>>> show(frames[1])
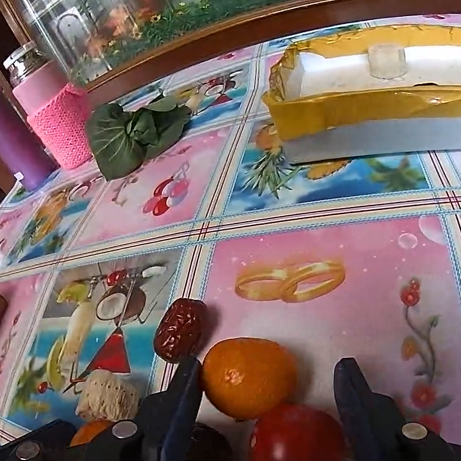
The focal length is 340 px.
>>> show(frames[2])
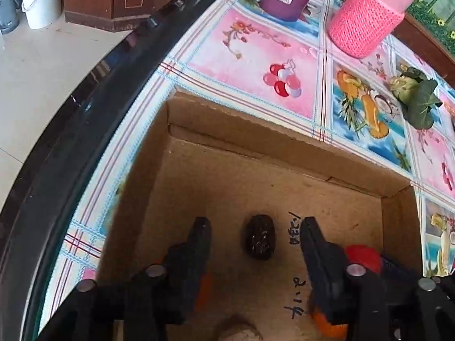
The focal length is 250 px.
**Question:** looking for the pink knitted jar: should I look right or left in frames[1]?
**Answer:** left

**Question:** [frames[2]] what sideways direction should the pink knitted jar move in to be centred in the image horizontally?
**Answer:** left

